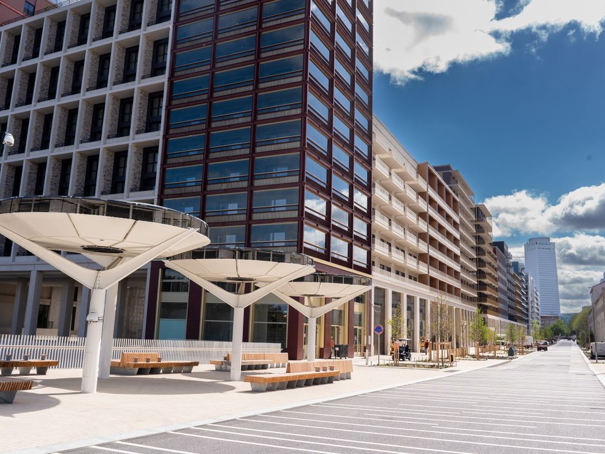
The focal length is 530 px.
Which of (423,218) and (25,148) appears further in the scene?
(423,218)

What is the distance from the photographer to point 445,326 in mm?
44559

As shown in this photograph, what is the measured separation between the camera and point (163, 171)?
152 ft

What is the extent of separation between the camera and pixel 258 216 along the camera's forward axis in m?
41.6

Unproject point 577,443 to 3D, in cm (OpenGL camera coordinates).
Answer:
(521, -411, -996)

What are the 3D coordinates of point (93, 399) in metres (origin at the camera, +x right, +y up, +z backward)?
(-5.61, -4.63, -14.29)

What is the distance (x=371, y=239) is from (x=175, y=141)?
20.5m

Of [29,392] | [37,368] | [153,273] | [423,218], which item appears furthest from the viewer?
[423,218]

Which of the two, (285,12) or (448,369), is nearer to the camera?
(448,369)

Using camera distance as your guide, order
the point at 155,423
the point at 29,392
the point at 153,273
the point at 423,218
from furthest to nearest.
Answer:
the point at 423,218 → the point at 153,273 → the point at 29,392 → the point at 155,423

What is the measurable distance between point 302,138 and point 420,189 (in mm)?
35355

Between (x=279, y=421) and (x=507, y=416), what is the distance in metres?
6.04

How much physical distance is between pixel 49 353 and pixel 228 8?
3419cm

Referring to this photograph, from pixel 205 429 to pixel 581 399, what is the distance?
13.8 m

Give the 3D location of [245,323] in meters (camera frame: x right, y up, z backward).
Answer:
(-4.30, -7.29, -40.00)

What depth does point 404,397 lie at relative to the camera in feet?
57.4

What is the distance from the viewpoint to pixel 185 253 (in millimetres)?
21174

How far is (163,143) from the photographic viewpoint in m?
46.8

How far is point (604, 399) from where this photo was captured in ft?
59.3

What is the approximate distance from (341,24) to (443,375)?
115 feet

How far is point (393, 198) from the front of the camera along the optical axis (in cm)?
6018

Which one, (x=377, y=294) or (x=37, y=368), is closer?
(x=37, y=368)

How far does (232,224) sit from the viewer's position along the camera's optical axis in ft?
139
